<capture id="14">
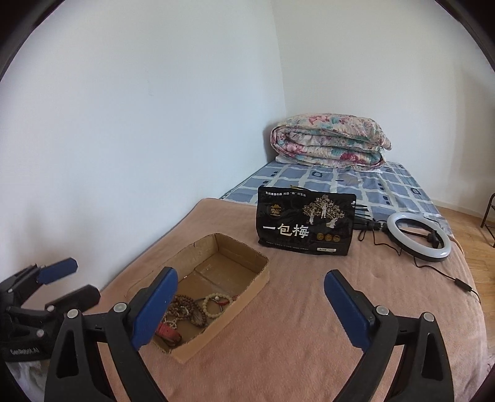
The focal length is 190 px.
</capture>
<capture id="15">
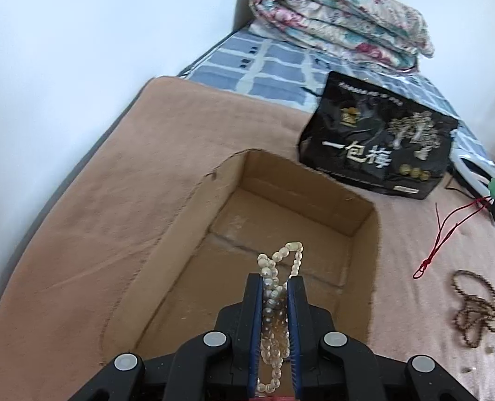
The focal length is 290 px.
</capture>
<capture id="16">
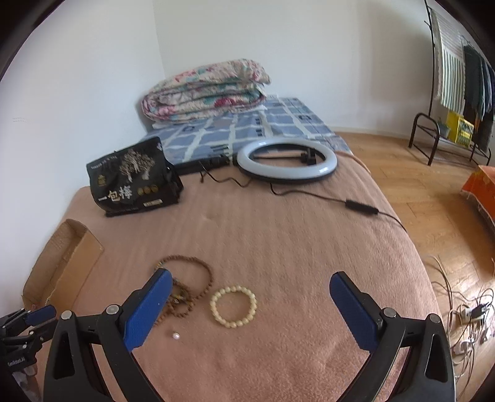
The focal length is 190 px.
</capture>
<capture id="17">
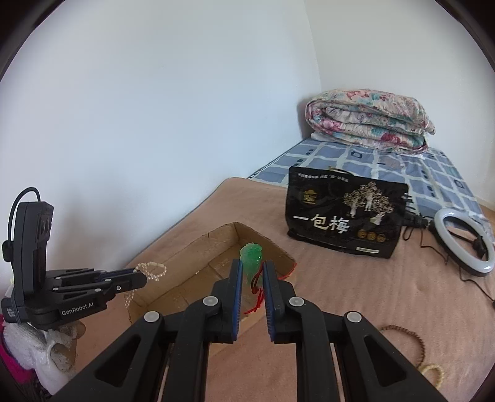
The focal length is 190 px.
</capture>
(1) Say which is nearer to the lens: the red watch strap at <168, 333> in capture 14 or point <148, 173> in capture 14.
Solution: The red watch strap at <168, 333> in capture 14.
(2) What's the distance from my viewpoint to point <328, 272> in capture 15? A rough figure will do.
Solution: 11 inches.
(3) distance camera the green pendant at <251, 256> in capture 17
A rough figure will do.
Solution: 5 inches.
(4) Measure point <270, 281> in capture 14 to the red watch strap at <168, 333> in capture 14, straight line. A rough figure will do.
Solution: 9 inches.
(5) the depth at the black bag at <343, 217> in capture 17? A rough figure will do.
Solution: 13 inches.
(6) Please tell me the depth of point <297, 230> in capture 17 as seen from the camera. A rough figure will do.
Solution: 15 inches.
